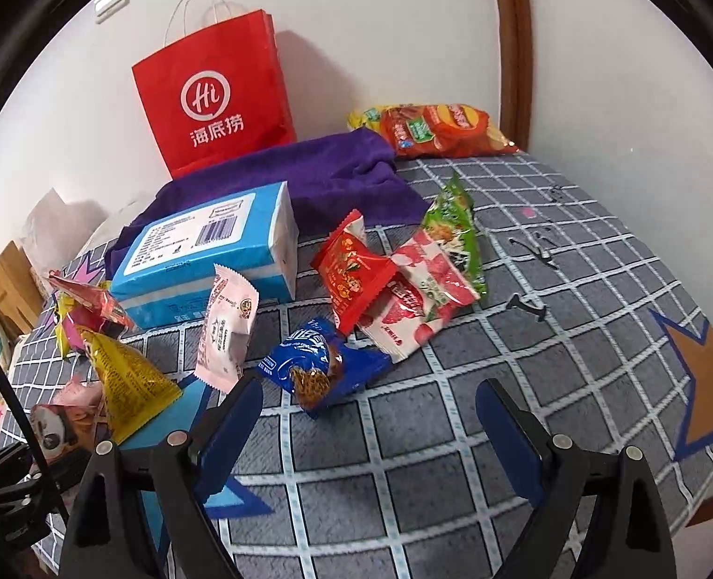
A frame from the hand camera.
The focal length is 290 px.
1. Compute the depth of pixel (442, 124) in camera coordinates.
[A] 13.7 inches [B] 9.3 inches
[A] 13.7 inches
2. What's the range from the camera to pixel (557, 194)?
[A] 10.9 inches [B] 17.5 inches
[A] 10.9 inches
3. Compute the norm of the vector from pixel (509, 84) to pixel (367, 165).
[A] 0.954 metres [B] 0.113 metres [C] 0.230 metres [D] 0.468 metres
[D] 0.468 metres
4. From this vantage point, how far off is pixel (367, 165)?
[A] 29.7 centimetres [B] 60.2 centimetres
[A] 29.7 centimetres
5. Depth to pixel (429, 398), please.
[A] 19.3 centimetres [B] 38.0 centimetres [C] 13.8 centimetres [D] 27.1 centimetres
[C] 13.8 centimetres
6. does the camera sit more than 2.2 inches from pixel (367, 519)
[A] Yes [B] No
[A] Yes
